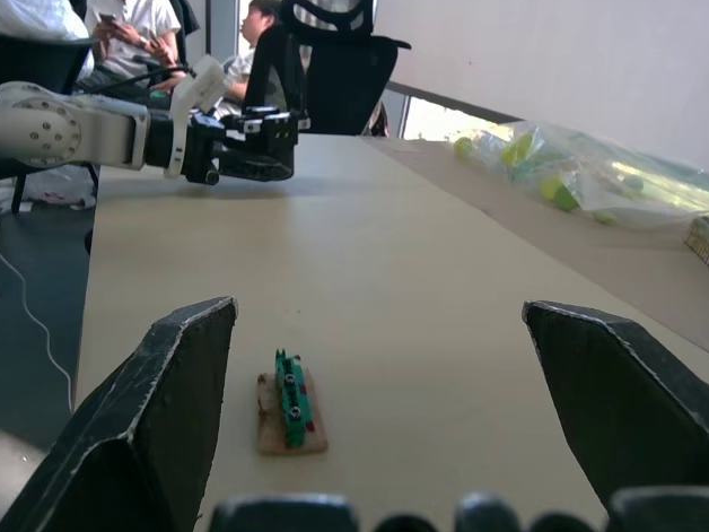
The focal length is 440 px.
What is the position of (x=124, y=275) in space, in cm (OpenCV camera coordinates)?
(-15.8, 0.6, 30.5)

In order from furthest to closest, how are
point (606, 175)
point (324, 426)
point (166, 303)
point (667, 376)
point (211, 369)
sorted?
point (606, 175)
point (166, 303)
point (324, 426)
point (211, 369)
point (667, 376)

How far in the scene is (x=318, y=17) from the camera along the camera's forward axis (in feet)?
4.101

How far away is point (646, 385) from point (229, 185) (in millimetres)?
472

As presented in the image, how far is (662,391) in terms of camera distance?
2.47 inches

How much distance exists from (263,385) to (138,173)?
36.3 centimetres

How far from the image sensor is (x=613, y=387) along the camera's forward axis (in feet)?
0.238

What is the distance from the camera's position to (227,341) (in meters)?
0.095

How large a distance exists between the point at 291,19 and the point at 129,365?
1407mm

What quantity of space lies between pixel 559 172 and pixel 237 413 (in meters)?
0.572

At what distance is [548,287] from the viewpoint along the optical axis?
371 millimetres

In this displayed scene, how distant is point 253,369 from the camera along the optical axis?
0.767 feet

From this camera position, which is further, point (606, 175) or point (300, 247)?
point (606, 175)

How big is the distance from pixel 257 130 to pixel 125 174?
0.154m

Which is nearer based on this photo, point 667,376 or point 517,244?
point 667,376

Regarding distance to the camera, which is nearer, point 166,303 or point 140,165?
point 166,303

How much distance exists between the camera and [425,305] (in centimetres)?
31.8

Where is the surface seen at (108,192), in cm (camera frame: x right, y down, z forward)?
(-23.7, -7.1, 42.7)

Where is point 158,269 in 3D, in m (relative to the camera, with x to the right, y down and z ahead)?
(-0.139, 0.002, 0.317)

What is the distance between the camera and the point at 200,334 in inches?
3.10

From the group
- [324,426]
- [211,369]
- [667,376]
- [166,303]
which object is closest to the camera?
[667,376]

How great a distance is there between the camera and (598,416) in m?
0.077

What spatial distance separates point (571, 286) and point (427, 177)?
0.299 m
